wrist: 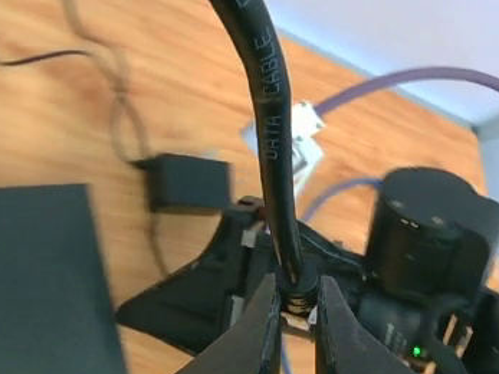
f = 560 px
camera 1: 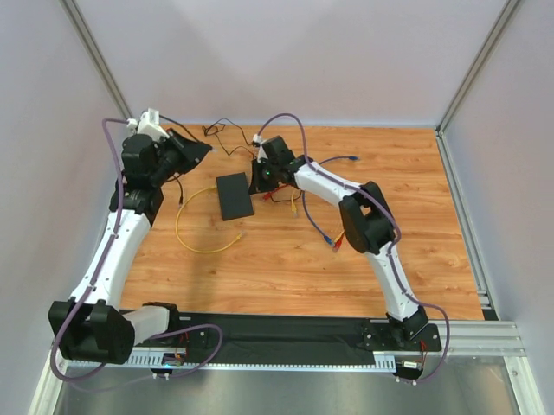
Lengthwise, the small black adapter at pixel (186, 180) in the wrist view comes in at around 0.076 meters.
